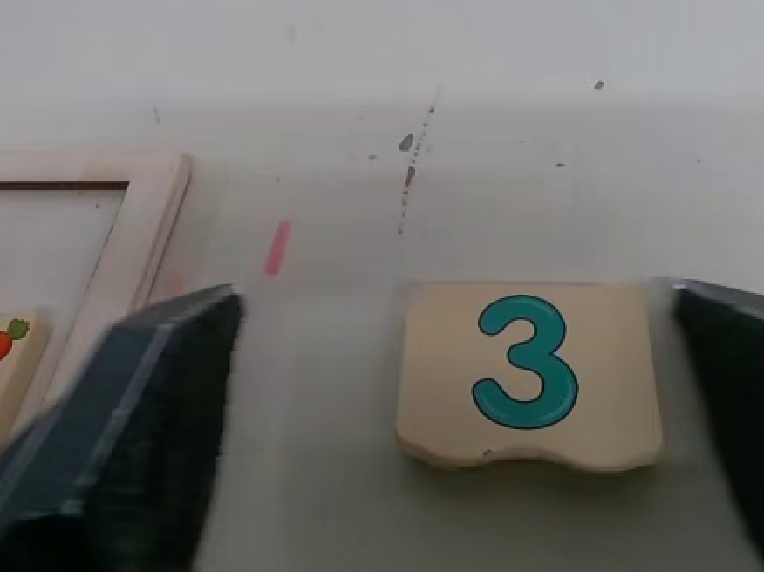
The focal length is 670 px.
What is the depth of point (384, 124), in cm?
13.4
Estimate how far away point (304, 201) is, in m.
0.125
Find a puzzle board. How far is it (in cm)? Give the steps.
Pixel: (520, 372)
Endpoints: (402, 377), (653, 377)
Span in pixels = 653 - 402 = 251 px
Real span ~ 3.6 cm
Depth = focal length * real span / span in pixels = 670 * 3.6 / 251 = 9.6 cm
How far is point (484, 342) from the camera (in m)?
0.102
